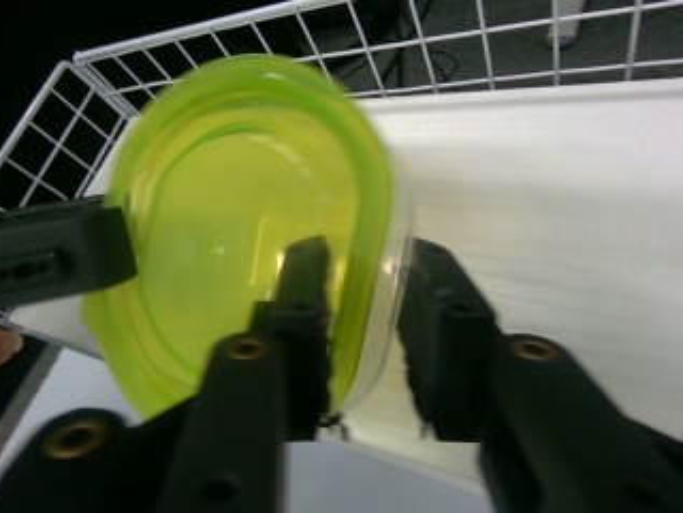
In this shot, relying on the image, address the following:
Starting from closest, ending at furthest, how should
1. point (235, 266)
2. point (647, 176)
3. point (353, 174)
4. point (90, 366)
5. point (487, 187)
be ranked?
point (353, 174) < point (235, 266) < point (647, 176) < point (487, 187) < point (90, 366)

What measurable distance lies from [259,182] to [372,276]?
4.9cm

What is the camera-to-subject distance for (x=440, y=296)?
0.081m

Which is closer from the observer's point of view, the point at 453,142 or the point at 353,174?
the point at 353,174

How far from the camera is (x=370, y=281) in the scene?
107 mm

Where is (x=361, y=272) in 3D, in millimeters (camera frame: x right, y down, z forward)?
(5, 4, 107)

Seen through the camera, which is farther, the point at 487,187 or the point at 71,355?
the point at 71,355

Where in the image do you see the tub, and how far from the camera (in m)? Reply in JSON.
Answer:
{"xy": [231, 204], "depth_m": 0.139}

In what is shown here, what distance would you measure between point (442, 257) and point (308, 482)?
12.10 inches

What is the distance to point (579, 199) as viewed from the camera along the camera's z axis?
0.592ft

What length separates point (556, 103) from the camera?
196mm

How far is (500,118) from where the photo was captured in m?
0.204

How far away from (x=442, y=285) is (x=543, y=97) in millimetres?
150

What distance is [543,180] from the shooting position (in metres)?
0.189

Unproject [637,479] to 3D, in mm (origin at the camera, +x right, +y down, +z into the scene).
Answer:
(30, 23, 49)

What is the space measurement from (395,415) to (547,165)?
0.217m

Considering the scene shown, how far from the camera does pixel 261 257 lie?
138mm

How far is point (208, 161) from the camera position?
13.9 cm
